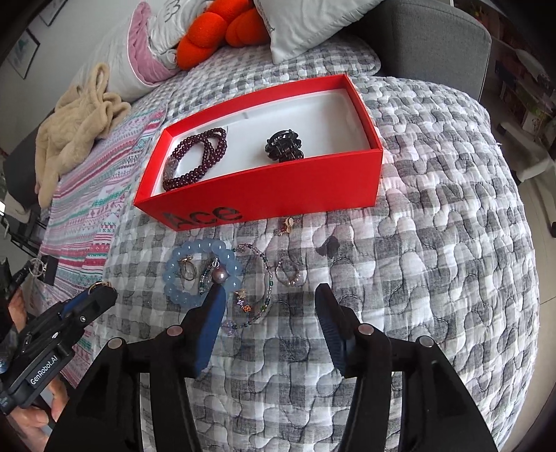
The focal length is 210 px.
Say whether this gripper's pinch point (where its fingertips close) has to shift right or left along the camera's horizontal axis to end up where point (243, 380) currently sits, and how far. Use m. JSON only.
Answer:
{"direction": "left", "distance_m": 0.021}

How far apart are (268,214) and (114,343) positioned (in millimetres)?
130

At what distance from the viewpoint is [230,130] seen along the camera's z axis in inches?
6.63

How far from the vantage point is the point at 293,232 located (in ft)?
0.505

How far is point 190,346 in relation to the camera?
6.9 cm

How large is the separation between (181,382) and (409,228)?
15.4cm

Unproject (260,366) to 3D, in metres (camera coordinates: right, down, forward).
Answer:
(-0.007, 0.087, 0.122)

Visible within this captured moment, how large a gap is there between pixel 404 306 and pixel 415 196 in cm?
8.1

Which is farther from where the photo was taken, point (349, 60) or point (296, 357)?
point (349, 60)

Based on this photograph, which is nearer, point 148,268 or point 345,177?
point 345,177

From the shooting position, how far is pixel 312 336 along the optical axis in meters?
0.120

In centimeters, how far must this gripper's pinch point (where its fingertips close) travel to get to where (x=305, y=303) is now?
2.2

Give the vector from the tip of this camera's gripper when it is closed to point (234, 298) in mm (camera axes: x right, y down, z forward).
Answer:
(-28, 9, 19)

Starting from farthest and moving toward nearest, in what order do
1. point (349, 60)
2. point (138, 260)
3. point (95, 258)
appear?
1. point (95, 258)
2. point (349, 60)
3. point (138, 260)

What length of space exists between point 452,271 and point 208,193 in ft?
0.570

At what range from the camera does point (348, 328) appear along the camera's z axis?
0.248ft

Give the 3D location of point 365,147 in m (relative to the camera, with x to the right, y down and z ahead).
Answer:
(0.055, -0.052, 0.110)

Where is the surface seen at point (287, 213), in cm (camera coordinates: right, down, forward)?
(1.2, -1.6, 15.6)

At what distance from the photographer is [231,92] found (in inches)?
12.30

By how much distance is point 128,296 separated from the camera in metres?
0.181

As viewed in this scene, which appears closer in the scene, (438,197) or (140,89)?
(438,197)

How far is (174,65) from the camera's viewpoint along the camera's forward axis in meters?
0.541

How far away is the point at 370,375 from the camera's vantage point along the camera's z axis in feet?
0.166

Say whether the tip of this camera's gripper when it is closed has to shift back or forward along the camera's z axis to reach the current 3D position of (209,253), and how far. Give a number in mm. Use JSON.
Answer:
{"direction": "forward", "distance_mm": 42}

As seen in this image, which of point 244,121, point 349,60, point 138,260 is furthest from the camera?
point 349,60

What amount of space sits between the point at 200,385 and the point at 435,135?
0.296m

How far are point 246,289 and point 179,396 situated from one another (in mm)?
105
